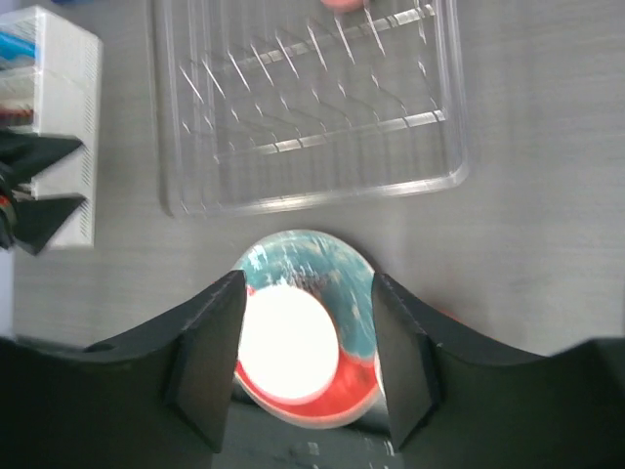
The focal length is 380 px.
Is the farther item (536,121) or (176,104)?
(176,104)

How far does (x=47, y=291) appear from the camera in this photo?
0.64 meters

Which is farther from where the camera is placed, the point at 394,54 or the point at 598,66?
the point at 394,54

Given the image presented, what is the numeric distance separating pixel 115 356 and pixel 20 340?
0.79 m

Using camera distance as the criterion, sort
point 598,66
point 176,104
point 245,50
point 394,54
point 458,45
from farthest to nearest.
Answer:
point 176,104
point 245,50
point 394,54
point 458,45
point 598,66

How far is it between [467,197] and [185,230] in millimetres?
365

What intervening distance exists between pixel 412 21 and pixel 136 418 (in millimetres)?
458

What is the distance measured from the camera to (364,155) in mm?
433

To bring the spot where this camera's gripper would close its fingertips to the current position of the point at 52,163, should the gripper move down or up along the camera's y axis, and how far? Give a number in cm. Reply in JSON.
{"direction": "up", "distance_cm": 8.0}

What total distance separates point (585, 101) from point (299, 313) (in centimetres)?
33.9

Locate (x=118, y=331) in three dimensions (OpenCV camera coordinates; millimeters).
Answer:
(-298, 149, 578)

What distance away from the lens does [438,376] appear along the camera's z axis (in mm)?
68

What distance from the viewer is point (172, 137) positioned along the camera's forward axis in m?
0.54

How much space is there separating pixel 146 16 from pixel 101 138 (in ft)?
0.64

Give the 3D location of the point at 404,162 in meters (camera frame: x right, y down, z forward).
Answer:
(0.099, -0.078, 0.416)

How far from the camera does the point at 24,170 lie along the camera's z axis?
310mm

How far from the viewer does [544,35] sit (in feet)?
1.20

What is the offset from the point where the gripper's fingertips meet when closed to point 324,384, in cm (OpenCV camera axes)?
(1.3, 13.2, 23.1)

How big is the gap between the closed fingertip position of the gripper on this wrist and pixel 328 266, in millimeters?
287

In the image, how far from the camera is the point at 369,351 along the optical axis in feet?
1.36

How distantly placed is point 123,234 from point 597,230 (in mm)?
594

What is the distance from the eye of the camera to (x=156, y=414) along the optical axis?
0.07 metres

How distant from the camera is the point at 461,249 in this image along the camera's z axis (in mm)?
394

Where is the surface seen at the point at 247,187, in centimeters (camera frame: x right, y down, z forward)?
(-8.5, -6.0, 49.1)

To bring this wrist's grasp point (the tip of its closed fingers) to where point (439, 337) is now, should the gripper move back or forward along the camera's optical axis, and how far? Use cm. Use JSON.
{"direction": "back", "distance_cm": 6.8}

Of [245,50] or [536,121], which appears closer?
[536,121]

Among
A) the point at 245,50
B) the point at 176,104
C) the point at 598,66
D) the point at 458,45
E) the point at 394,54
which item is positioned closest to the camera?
the point at 598,66
